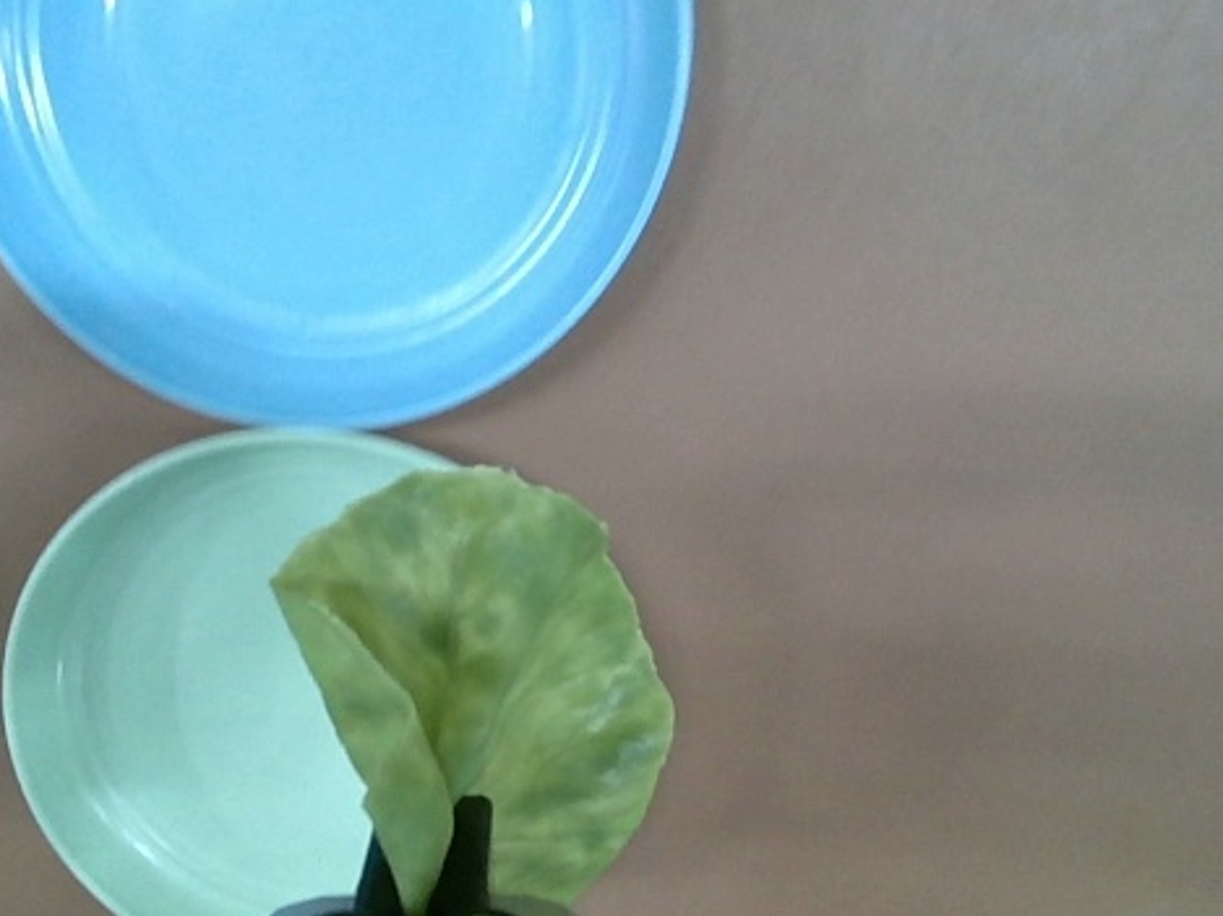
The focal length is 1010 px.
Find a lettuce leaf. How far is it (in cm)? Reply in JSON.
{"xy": [488, 677], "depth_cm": 15.6}
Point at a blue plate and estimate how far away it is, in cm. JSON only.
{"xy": [301, 105], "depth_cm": 27.9}
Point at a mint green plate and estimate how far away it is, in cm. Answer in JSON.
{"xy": [157, 708], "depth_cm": 33.7}
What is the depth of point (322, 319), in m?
0.291
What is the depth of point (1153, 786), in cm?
32.9
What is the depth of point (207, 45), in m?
0.276
